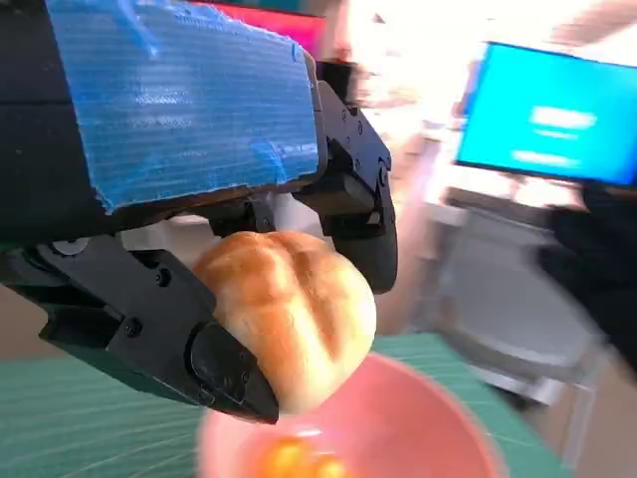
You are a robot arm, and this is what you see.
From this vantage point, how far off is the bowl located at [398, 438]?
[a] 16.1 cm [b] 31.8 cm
b
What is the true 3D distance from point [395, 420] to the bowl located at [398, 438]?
1.4 cm
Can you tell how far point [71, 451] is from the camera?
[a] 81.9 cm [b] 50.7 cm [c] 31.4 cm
c
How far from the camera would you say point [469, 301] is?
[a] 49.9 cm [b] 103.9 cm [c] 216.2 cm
b
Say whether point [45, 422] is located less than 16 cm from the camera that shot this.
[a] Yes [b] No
b
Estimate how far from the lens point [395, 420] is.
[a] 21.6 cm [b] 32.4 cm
b
